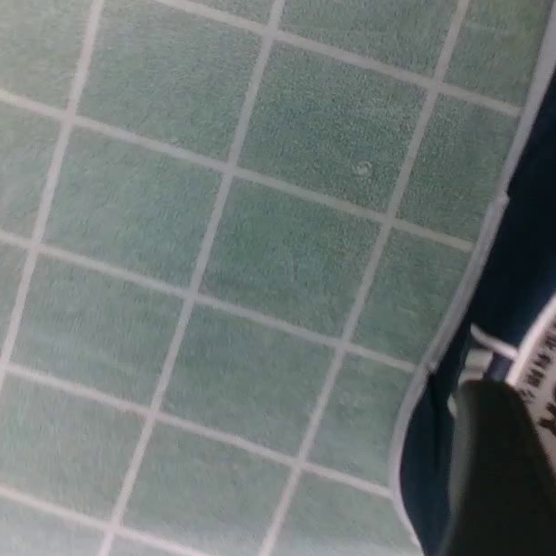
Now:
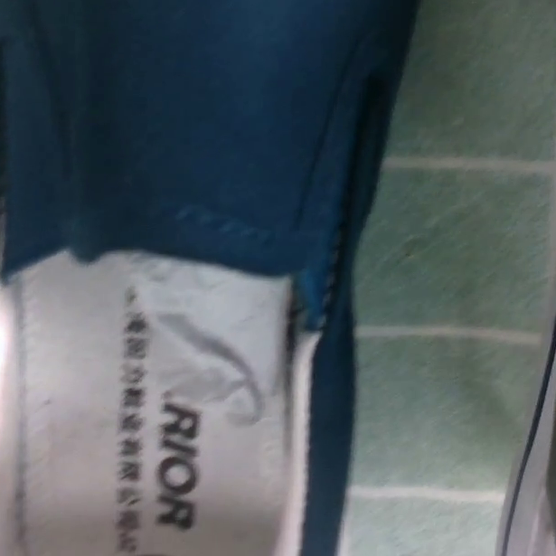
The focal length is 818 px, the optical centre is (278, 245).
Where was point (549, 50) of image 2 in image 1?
out of view
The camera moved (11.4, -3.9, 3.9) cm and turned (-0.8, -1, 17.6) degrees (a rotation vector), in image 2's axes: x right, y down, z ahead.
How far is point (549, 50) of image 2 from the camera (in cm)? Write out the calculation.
Same point in image 1: out of view, so can't triangulate
Estimated depth ≈ 18.0 cm
